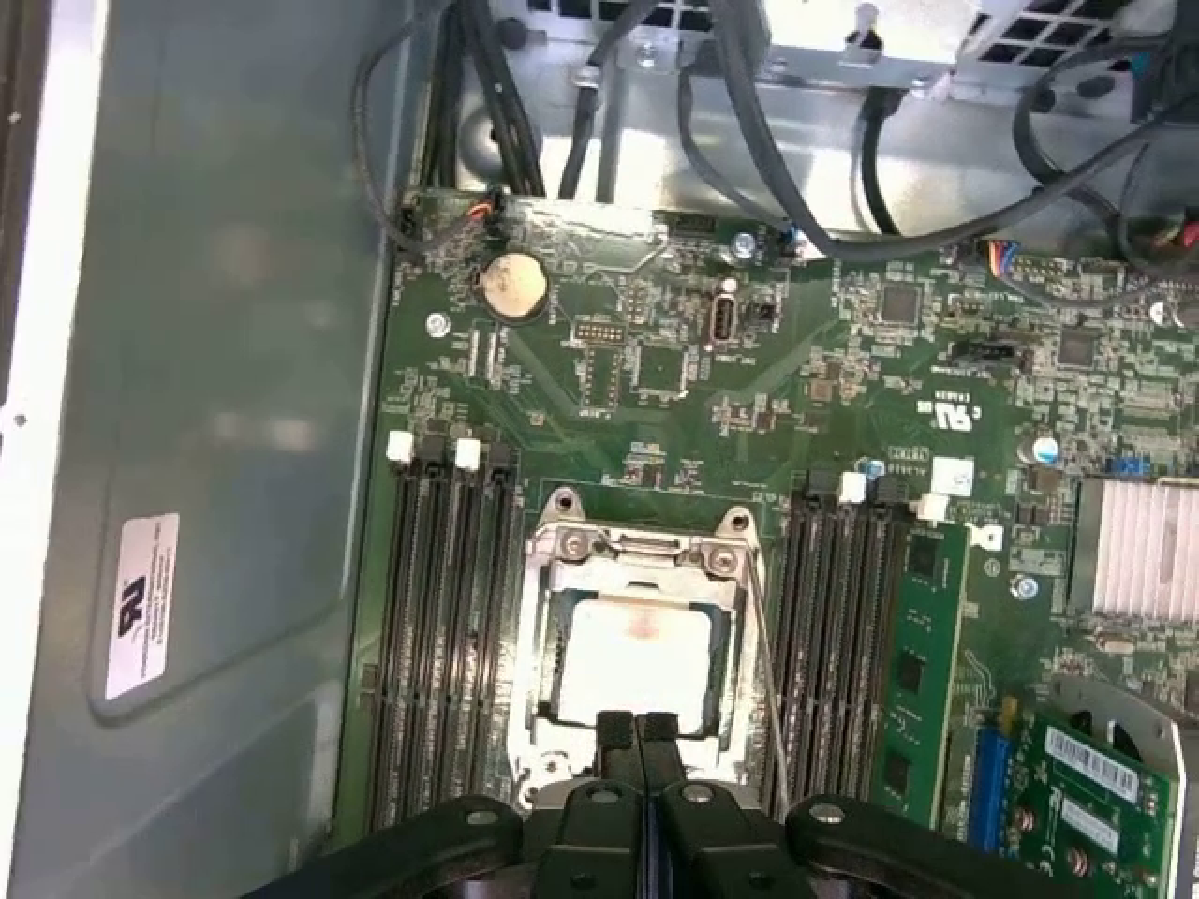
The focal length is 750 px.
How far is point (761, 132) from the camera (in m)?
0.182
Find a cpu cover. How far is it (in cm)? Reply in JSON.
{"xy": [637, 549], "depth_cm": 23.0}
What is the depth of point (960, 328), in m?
0.237
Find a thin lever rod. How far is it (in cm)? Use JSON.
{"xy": [759, 647], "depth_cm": 23.4}
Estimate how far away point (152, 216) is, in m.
0.119
